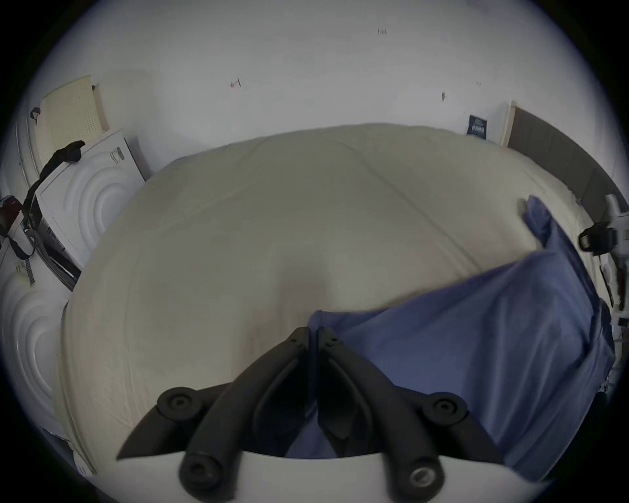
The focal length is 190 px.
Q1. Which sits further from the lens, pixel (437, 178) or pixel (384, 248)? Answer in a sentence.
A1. My answer is pixel (437, 178).

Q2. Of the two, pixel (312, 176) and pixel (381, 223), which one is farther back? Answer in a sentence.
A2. The farther one is pixel (312, 176).

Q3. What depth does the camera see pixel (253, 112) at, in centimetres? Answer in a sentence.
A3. It's roughly 63.5 centimeters from the lens.

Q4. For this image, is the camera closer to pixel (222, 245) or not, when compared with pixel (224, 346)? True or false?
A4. false

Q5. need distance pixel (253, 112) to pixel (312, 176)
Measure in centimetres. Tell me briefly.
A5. Looks like 62.2 centimeters.

